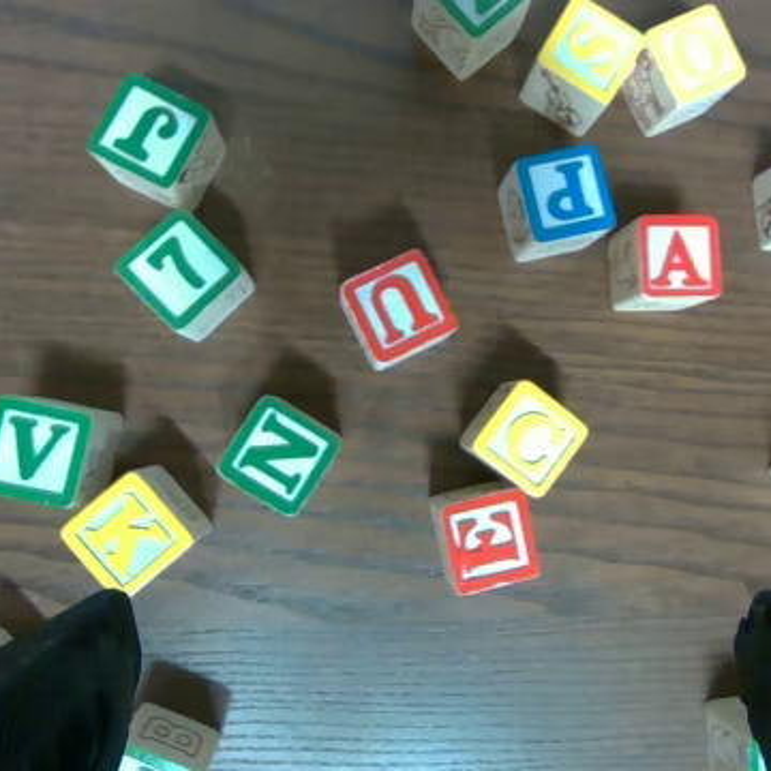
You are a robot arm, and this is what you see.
After a horizontal flip of the image, would the green block at (283, 450) sit on the right side of the yellow cube at (525, 437)?
Answer:
Yes.
If a cover slid in from the right edge of the image, would the yellow cube at (525, 437) be hidden after or before the green block at (283, 450)?
Answer:
Before.
